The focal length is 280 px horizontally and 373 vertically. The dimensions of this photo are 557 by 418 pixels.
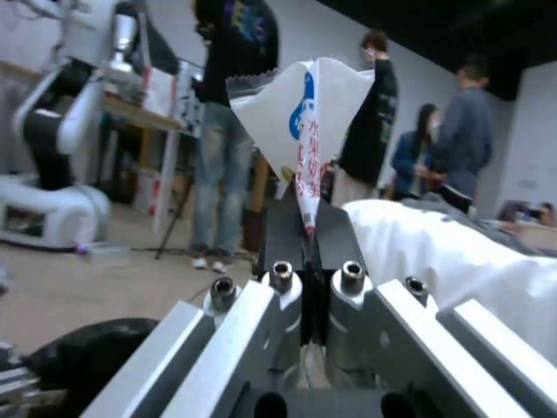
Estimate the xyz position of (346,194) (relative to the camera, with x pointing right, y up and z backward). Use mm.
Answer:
(445, 79, -1910)

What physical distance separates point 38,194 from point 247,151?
1039 mm

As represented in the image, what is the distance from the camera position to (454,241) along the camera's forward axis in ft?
1.332

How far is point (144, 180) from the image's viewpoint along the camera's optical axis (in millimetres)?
2478

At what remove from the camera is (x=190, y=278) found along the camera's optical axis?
155.5 centimetres

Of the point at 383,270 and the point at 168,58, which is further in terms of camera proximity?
the point at 168,58

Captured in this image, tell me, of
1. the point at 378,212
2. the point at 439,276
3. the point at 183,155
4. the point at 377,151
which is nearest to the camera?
the point at 439,276

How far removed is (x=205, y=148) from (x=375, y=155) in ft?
3.461

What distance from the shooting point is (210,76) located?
157.0cm

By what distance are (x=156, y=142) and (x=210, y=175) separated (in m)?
2.306

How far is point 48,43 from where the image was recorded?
6.825 ft

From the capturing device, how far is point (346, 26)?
170.95 inches

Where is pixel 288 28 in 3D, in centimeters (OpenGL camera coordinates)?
(12.6, 203.0, -418.2)

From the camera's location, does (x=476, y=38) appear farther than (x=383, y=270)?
Yes

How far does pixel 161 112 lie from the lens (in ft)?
7.022

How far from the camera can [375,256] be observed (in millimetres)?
507

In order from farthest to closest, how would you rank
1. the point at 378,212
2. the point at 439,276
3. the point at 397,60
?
the point at 397,60
the point at 378,212
the point at 439,276

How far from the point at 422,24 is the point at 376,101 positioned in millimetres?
3580

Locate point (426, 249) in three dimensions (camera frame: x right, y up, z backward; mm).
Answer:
(220, -44, -423)

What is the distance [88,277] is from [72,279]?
6.3 centimetres

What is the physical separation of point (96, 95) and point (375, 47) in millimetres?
1701

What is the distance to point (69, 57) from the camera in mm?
1536

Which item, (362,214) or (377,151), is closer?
(362,214)
